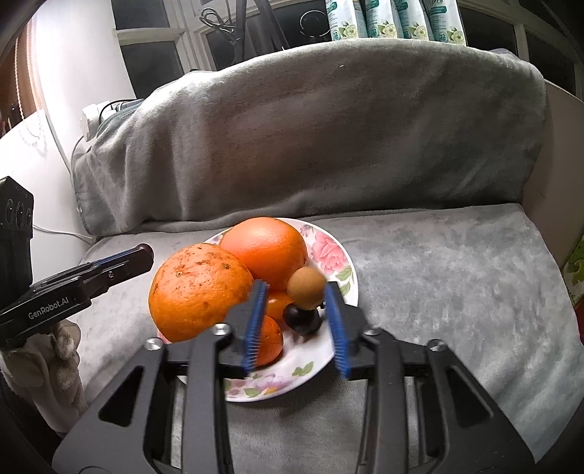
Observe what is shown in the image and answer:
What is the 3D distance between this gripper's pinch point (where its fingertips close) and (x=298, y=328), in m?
0.036

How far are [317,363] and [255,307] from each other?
0.205 ft

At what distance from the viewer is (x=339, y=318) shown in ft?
0.283

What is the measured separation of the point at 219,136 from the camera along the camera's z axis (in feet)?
0.725

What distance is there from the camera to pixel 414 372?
61 millimetres

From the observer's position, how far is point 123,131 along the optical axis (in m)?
0.232

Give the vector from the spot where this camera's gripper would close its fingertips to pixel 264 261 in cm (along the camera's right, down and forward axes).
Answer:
(-2.3, -1.3, 3.4)

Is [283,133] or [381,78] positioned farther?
[283,133]

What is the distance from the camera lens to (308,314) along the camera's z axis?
144 mm

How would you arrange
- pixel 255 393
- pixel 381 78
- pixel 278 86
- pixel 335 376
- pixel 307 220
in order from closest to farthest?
pixel 255 393 → pixel 335 376 → pixel 381 78 → pixel 278 86 → pixel 307 220

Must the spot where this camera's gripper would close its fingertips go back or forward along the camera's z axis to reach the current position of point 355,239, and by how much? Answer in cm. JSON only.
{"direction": "forward", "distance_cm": 10.1}

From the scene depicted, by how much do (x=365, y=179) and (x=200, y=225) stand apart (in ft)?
0.784

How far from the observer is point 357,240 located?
0.227m

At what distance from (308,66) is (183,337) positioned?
0.767 feet

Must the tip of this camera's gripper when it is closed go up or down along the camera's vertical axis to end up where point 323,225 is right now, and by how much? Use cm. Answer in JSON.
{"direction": "up", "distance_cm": 4.2}

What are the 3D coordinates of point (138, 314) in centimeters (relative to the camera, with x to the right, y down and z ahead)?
(-19.1, 10.4, 21.3)

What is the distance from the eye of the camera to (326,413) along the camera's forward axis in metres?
0.111

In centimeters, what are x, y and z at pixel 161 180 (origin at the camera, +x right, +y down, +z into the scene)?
(-19.5, -7.3, 28.4)

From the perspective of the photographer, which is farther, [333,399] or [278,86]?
[278,86]

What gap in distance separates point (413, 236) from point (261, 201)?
0.187 m

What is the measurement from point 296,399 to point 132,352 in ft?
0.615

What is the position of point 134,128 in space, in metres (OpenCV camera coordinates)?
(-0.223, -0.143, 0.231)

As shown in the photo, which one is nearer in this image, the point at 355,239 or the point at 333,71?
the point at 333,71

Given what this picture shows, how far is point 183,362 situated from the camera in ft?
0.201

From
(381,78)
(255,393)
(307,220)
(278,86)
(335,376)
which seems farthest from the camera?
(307,220)

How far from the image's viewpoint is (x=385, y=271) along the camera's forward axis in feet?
0.624

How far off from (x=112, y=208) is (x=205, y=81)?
329 millimetres
